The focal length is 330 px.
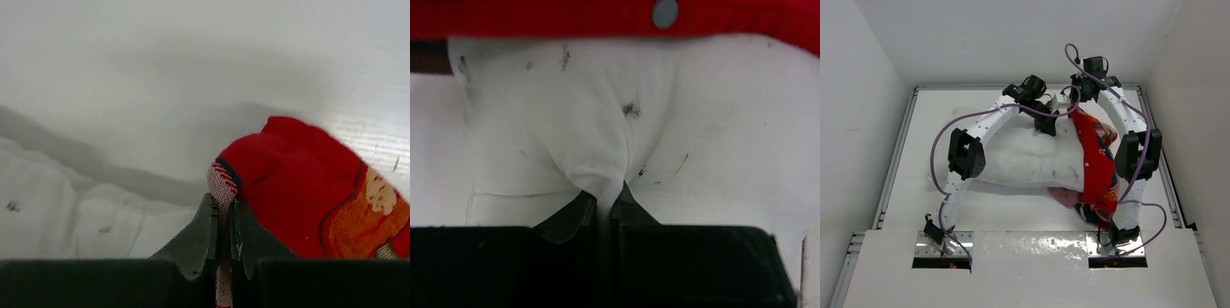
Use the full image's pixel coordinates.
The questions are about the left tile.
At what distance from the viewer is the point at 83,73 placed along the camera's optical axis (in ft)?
1.142

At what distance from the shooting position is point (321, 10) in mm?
286

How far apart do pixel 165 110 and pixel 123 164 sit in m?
0.071

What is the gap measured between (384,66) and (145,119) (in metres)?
0.227

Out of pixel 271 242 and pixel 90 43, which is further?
pixel 90 43

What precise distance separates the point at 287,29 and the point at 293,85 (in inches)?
1.99

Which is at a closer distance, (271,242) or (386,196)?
(271,242)

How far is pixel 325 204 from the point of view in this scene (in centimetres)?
24.5

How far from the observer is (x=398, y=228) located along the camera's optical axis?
0.886ft

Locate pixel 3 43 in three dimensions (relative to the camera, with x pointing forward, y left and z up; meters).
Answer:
(0.370, 0.217, 0.119)

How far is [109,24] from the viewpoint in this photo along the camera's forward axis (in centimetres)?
33.7

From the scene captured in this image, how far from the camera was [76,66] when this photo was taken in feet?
1.147

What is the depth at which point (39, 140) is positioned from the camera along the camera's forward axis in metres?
0.369

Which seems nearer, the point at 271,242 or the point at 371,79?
the point at 271,242

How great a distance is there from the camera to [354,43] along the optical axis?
281 millimetres

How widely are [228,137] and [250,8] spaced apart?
0.395ft

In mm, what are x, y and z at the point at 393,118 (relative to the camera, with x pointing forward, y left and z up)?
(278, -163, 30)
